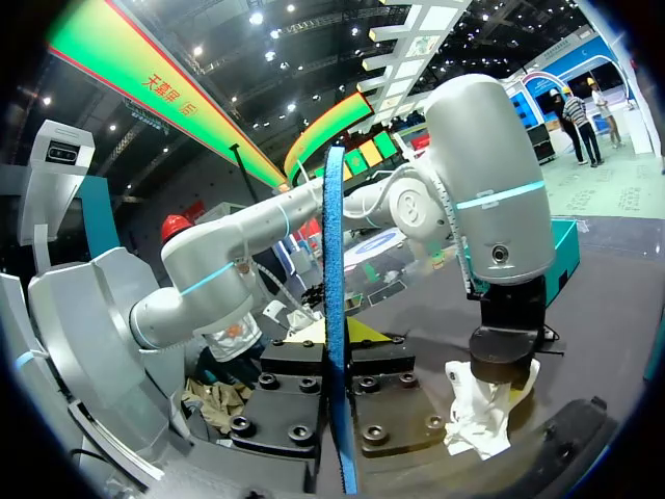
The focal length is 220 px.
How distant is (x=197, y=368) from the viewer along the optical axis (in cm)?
127.4

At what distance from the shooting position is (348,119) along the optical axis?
6.701 metres

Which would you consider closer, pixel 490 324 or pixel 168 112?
pixel 490 324

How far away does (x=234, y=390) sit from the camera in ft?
4.063

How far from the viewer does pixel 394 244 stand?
15.000 ft

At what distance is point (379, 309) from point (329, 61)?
6763mm

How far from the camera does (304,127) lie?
7.266m

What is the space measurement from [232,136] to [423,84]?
725.9cm

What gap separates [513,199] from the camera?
12.7cm

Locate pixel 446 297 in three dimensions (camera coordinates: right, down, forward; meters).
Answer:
(0.406, 0.218, 0.728)

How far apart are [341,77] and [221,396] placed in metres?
7.864

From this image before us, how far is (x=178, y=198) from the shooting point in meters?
6.087

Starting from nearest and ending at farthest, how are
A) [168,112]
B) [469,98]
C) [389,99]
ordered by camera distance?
[469,98]
[168,112]
[389,99]

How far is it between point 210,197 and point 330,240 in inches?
313.10

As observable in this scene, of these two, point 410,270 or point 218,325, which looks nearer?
point 218,325

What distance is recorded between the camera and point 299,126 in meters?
7.170

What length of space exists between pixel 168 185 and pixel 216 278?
8.309 metres

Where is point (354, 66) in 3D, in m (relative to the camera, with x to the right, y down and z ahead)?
(0.552, -5.406, 5.296)

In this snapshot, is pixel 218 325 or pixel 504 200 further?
pixel 218 325

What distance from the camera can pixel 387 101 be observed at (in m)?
7.128

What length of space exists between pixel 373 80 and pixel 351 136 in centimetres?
240.7

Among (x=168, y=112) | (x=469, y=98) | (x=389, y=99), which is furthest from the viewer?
(x=389, y=99)

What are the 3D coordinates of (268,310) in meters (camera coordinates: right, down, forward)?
(-0.692, 0.716, 2.069)
